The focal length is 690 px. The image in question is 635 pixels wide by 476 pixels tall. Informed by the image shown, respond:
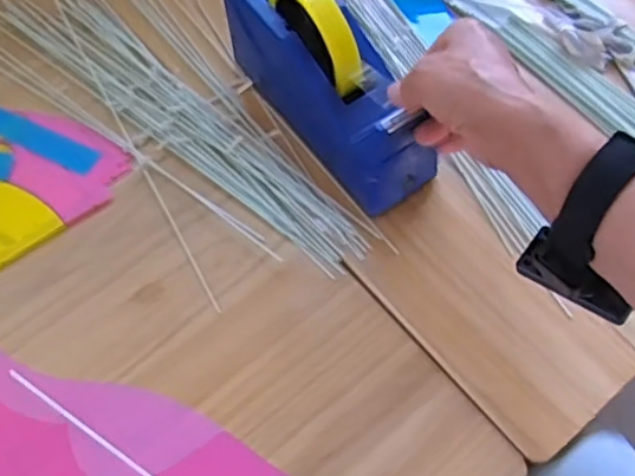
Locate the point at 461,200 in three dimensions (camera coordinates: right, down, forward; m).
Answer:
(0.119, -0.031, 0.560)

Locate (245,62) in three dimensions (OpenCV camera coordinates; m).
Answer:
(-0.059, -0.150, 0.610)

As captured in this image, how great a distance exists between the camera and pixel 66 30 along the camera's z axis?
657 mm

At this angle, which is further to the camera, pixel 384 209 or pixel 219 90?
pixel 219 90

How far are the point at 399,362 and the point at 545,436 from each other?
11.8 cm

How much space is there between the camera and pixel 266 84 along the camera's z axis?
0.597 metres

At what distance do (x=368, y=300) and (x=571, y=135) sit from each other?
0.749ft

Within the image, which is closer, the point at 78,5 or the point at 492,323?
the point at 492,323

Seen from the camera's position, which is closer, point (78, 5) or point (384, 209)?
point (384, 209)

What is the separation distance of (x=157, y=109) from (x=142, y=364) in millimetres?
223

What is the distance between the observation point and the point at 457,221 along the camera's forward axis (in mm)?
551

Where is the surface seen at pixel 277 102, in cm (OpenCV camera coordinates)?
(-3.2, -11.4, 59.9)

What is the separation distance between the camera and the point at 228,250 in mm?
555

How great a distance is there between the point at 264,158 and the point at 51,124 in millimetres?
184

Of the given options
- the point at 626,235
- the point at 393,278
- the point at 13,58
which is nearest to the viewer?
the point at 626,235

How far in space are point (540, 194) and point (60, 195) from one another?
391 mm

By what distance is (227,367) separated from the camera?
0.516m

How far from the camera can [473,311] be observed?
20.22 inches

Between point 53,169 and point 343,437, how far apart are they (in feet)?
1.061

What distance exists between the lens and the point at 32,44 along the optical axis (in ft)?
2.148

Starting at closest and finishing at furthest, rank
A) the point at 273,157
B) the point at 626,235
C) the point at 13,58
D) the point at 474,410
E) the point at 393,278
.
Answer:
the point at 626,235 < the point at 474,410 < the point at 393,278 < the point at 273,157 < the point at 13,58

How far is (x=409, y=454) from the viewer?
1.565 ft

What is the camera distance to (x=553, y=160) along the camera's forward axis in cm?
35.1
